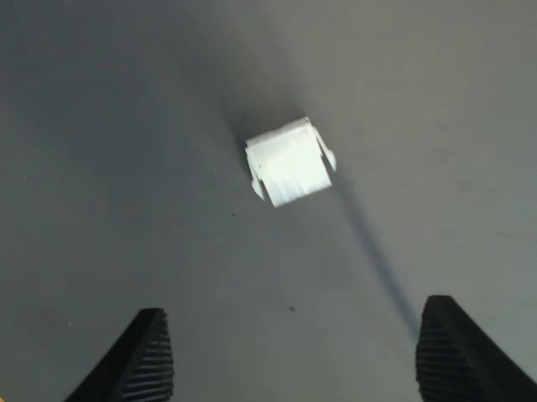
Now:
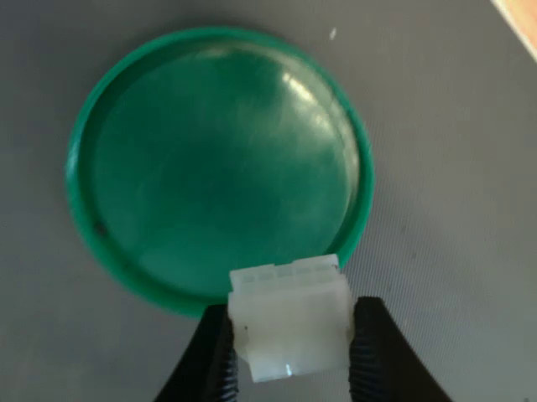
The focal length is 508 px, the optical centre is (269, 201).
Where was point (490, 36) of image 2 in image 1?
out of view
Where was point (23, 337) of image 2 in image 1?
[469, 210]
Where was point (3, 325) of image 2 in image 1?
[462, 194]
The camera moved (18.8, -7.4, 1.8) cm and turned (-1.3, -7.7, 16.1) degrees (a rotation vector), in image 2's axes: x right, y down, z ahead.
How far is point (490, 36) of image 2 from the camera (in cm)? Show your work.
Match in image 1: out of view, so can't triangulate
Depth by eye ~ 14.7 cm
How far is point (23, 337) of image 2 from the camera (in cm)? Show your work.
Match in image 1: (469, 210)
Lens distortion: small
Corrected for the turn = (469, 210) rotated by (1.3, 7.7, -16.1) degrees = (545, 129)
Shift in x = 545 - 23 = 522 px
Pixels from centre = 545 - 269 = 276 px
Depth = (focal length * move right - pixels from centre * move ahead) / shift = (508 * 18.8 - 276 * 1.8) / 522 = (9550.4 - 496.8) / 522 = 9053.6 / 522 = 17.3 cm
